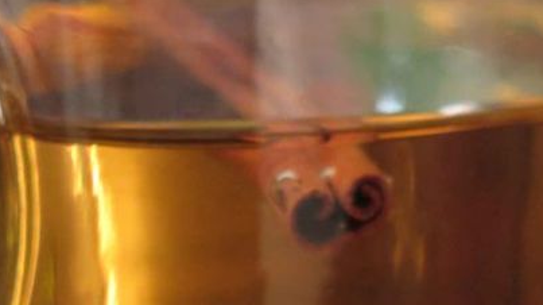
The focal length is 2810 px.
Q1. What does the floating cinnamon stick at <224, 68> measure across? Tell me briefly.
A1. 0.013 m

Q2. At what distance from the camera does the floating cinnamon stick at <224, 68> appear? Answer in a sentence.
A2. Its depth is about 0.371 m.

